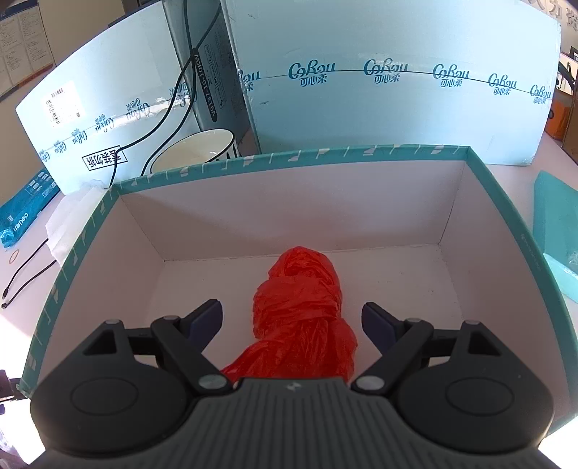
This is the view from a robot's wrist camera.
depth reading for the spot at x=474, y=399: 43 mm
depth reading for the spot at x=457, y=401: 44 mm
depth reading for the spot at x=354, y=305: 222 mm
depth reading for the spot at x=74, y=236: 330 mm
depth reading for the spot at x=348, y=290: 232 mm
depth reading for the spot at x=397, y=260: 243 mm
